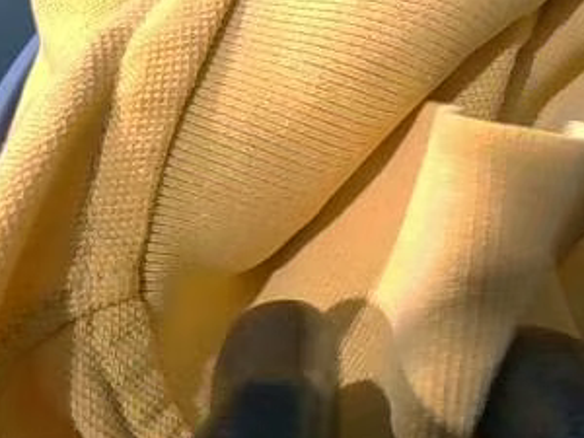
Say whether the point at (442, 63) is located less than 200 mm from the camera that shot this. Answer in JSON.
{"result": true}
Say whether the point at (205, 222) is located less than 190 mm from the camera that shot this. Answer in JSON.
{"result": true}
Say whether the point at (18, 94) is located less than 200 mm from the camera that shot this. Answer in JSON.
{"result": false}
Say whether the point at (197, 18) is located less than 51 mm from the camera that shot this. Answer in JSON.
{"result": false}
